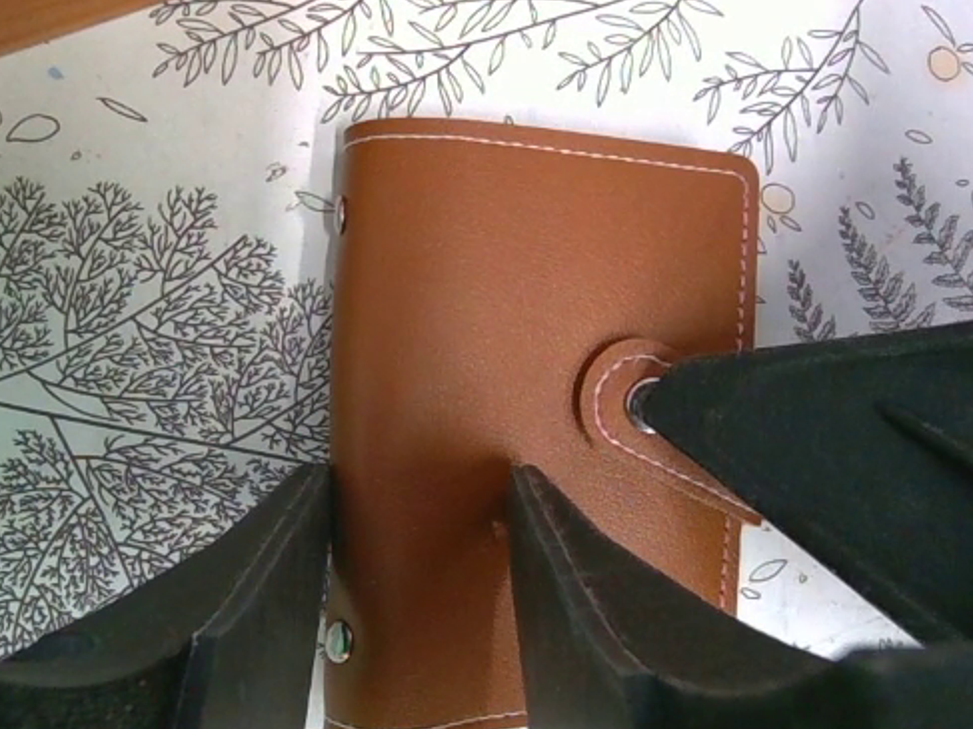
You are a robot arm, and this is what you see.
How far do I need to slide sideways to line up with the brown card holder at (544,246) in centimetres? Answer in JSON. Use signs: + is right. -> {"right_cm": 2.1}
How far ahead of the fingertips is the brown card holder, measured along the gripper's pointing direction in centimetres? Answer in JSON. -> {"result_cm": 3.2}
